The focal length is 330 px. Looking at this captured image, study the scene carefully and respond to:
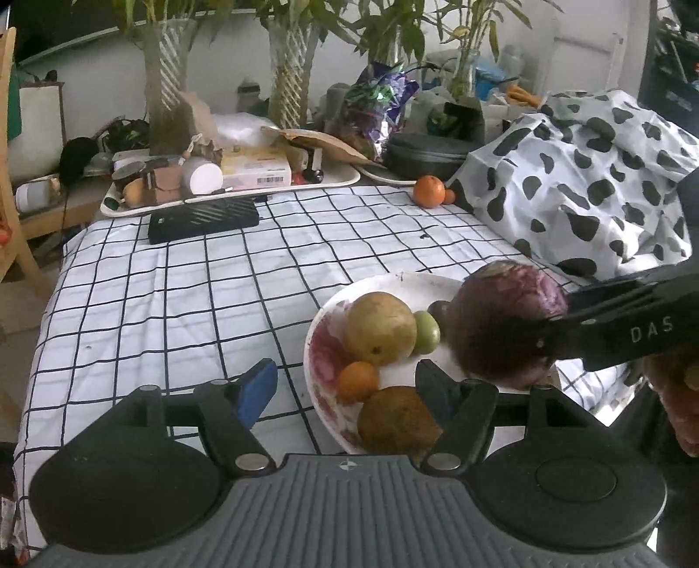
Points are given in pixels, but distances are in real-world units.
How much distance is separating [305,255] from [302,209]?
113mm

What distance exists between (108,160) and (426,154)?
0.697 m

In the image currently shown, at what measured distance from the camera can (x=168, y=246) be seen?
0.340 meters

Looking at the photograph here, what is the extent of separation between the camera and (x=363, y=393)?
200 millimetres

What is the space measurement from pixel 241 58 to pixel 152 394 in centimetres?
111.1

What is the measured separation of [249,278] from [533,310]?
26.0 cm

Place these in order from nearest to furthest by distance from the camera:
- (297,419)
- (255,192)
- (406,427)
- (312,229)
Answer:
(406,427)
(297,419)
(312,229)
(255,192)

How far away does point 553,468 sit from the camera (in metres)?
0.049

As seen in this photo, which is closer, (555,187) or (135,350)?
(135,350)

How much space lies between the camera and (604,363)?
0.320 feet

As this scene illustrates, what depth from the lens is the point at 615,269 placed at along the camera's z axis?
1.091 feet

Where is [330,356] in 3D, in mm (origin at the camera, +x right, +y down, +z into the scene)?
(-12, 48, 236)

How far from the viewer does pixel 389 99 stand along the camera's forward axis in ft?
1.719

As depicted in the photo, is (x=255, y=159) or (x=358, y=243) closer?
(x=358, y=243)

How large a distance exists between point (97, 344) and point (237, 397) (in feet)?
0.730

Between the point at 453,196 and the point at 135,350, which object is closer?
the point at 135,350

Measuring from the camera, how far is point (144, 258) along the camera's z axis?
32.0 centimetres

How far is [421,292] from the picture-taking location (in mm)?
297

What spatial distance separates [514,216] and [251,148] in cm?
45.3

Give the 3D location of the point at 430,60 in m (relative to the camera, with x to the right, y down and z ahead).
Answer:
(0.334, -0.927, 1.032)

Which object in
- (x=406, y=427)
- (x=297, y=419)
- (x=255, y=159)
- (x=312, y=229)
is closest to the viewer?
(x=406, y=427)

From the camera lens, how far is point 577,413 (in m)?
0.069

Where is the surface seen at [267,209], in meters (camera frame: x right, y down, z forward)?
(-0.111, -0.114, 0.438)
